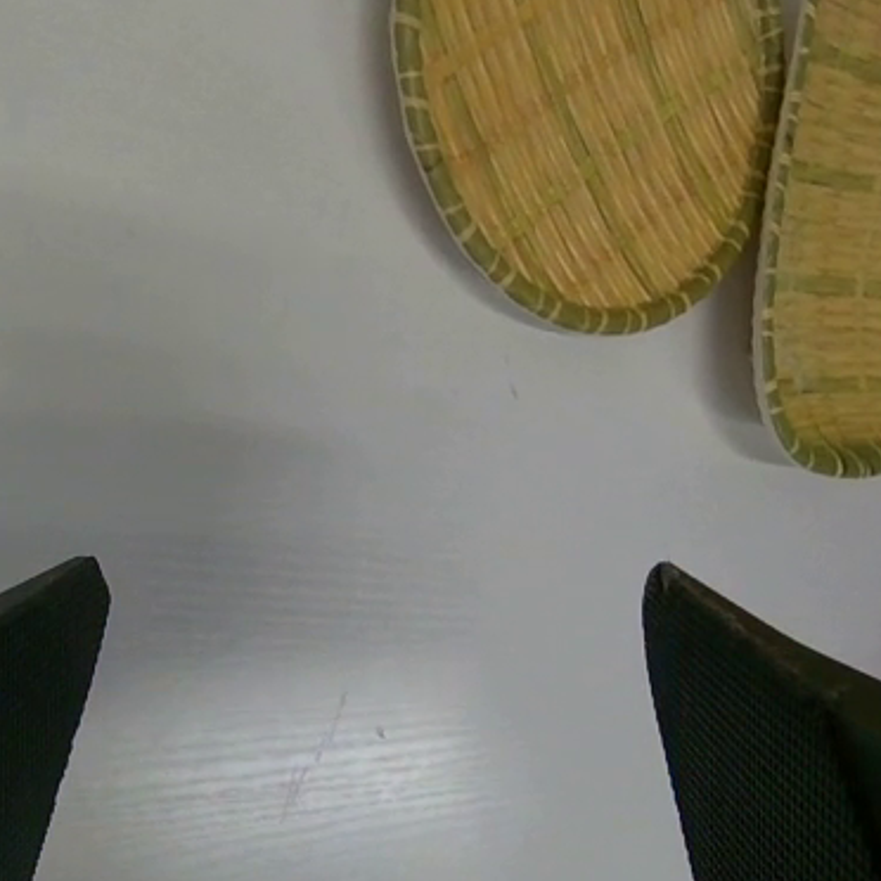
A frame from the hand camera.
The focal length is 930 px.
the round woven plate at pixel (590, 98) left or right of hand ... right
the squarish woven plate at pixel (867, 216) lateral offset relative to the gripper ... right by 213 mm
fingers to the round woven plate at pixel (590, 98) forward along the approach axis ... 218 mm
the squarish woven plate at pixel (867, 216) distance along gripper axis ... 274 mm
